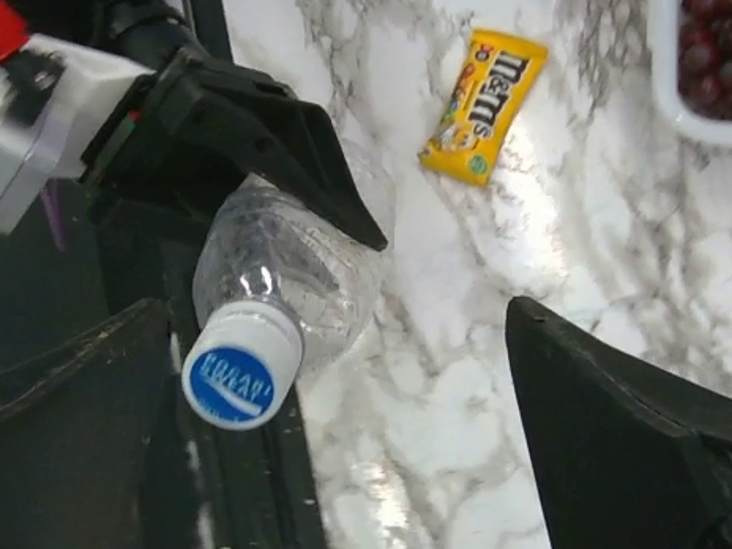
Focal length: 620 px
[request] Someone wants to drag the yellow candy packet to the blue-and-white cap @ (240, 374). Do they drag it right or left in the picture?
[reply] left
[request] vertically in the picture, does the blue-and-white cap @ (240, 374) go down or up to reach the yellow candy packet?
[reply] up
[request] Does the yellow candy packet span more than 0.036 m in width?
[reply] yep
